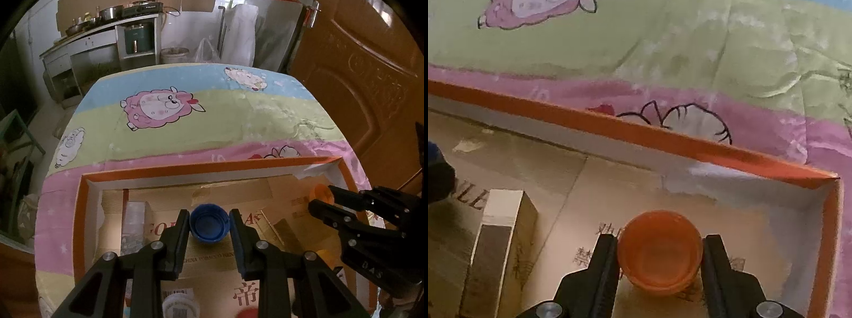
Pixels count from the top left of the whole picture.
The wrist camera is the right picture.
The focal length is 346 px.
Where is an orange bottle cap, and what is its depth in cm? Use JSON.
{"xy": [658, 260], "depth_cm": 11.6}
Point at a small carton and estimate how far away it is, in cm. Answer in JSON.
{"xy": [498, 254], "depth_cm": 12.0}
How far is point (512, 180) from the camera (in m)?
0.16
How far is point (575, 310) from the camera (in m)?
0.08
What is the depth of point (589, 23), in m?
0.23
